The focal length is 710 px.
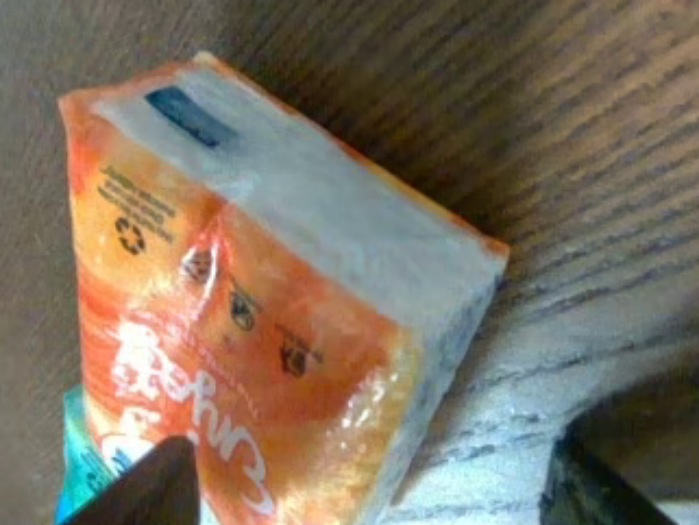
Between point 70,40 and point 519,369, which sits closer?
point 519,369

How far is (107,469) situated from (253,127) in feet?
0.235

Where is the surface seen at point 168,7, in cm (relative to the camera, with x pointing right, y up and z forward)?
(-2.9, 4.1, 11.1)

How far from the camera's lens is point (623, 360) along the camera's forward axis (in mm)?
87

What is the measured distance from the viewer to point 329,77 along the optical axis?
9.6cm

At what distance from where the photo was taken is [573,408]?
9.6 centimetres

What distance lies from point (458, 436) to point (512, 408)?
0.046ft

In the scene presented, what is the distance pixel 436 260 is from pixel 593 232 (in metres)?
0.019

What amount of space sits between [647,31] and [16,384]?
0.770ft

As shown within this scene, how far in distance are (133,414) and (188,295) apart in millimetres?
31

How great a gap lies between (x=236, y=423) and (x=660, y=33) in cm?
6.5

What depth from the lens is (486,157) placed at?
0.086 meters

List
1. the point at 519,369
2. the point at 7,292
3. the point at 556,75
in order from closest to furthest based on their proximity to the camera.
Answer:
1. the point at 556,75
2. the point at 519,369
3. the point at 7,292

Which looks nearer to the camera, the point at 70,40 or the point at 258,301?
the point at 258,301

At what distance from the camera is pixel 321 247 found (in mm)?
75

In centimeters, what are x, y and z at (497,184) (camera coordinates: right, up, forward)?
(1.9, 1.0, 8.7)

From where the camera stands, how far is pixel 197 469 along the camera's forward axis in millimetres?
98

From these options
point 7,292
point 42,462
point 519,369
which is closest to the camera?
point 519,369

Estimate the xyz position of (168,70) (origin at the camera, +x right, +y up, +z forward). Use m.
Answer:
(-0.023, 0.025, 0.090)

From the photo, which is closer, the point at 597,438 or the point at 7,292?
the point at 597,438

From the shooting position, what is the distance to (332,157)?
86mm

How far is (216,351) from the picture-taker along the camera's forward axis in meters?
0.085

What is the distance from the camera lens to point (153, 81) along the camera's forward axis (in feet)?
0.284
